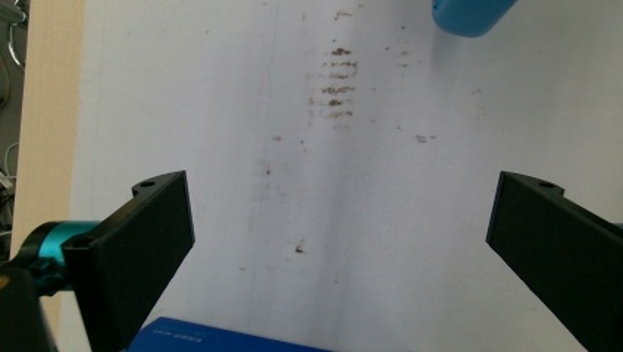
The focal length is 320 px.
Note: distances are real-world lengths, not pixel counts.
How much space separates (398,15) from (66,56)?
343 mm

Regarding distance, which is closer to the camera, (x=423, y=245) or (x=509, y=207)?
(x=509, y=207)

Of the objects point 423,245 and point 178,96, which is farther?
point 178,96

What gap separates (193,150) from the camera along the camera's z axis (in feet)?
0.995

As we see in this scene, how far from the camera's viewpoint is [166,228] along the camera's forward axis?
8.7 centimetres

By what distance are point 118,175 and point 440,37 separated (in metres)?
0.327

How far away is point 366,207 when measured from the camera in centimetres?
27.7

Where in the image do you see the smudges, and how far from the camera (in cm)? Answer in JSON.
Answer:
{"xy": [338, 81], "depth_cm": 28.0}

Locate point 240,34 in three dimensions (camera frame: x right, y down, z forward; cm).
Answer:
(-6.5, -13.1, 29.5)

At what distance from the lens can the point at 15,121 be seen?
1085 millimetres

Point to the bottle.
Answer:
(470,15)

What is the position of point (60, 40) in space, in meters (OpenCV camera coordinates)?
(-0.268, -0.145, 0.339)

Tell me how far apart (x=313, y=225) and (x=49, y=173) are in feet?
0.976

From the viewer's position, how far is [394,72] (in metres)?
0.272

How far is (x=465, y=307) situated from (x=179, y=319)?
0.260 meters

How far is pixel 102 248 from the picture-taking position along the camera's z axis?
0.062 m

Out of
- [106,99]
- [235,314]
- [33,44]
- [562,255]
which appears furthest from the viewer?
[33,44]

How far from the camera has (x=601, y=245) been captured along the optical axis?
65mm

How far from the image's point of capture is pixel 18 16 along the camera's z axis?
966 mm
